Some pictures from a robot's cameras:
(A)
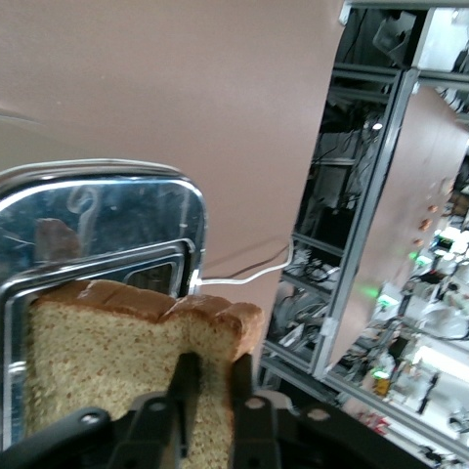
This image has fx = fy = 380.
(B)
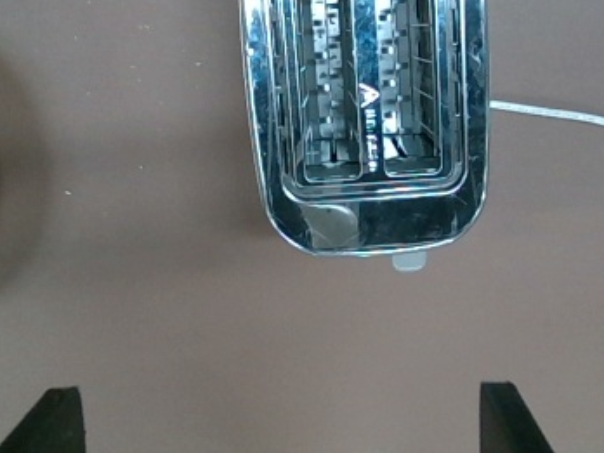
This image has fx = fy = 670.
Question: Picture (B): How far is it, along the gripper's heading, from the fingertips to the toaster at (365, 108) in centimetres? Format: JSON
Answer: {"result_cm": 27.9}

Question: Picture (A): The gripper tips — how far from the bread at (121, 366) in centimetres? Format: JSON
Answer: {"result_cm": 4.0}

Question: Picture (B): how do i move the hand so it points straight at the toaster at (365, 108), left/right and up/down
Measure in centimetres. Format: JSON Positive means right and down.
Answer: {"right_cm": 3.8, "down_cm": -5.6}

